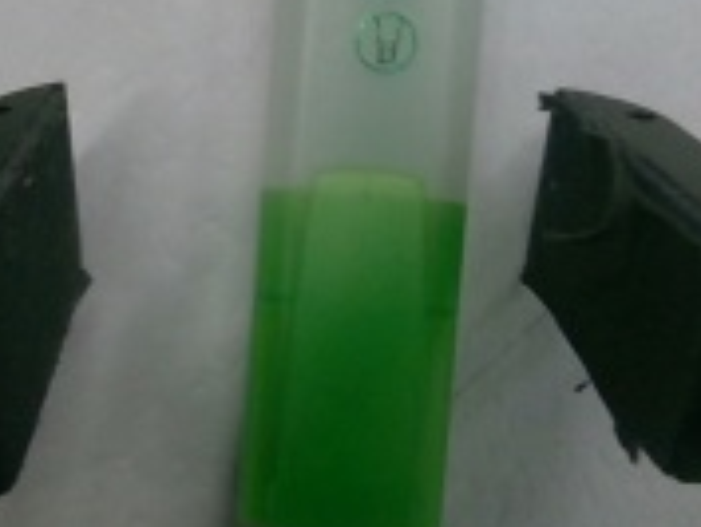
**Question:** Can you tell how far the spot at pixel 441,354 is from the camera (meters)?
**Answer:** 0.096 m

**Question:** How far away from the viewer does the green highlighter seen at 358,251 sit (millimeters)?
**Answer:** 94 mm

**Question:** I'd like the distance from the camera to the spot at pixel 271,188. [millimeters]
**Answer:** 96 mm

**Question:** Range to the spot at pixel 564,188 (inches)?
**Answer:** 3.7 in

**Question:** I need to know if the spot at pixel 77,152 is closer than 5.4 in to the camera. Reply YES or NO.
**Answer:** YES

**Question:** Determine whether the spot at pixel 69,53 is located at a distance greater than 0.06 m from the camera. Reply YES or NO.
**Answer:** YES

